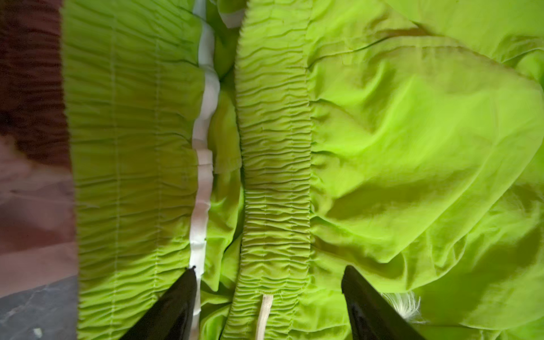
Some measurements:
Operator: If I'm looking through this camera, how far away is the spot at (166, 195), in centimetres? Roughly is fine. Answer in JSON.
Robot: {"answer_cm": 10}
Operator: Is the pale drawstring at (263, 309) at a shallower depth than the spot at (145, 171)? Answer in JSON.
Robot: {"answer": false}
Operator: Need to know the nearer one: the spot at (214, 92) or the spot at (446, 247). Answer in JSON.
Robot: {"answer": "spot at (214, 92)"}
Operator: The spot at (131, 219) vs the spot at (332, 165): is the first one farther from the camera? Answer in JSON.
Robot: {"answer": false}
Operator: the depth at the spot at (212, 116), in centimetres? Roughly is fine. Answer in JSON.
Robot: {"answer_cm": 12}
